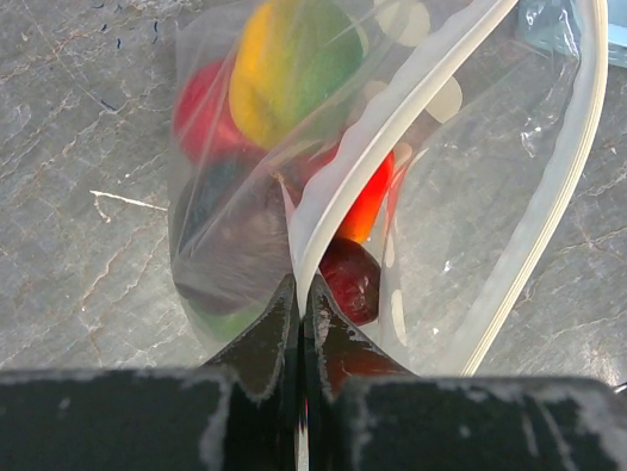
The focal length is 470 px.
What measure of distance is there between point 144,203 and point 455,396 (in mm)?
329

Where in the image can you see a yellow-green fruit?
(291, 62)

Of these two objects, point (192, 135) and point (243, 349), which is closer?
point (243, 349)

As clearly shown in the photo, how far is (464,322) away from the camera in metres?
0.385

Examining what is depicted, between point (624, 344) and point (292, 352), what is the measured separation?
433 mm

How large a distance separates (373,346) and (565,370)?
1.285 feet

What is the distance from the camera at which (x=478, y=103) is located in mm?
354

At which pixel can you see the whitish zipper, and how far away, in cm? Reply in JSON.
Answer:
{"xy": [571, 152], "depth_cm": 36.7}

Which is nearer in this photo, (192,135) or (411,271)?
(192,135)

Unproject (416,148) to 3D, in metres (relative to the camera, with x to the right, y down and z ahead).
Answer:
(0.078, -0.066, 0.353)

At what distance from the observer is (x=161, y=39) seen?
12.37 inches

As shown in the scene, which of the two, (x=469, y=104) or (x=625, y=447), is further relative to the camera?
(x=469, y=104)

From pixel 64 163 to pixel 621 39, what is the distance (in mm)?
367

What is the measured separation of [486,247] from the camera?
0.376 meters

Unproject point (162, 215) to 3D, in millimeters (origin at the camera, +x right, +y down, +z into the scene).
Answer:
(-109, -15, 335)

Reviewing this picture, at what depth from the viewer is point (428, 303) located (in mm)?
377

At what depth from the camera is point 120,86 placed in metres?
0.316

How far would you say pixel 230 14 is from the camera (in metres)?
0.318

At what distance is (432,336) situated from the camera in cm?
38.3
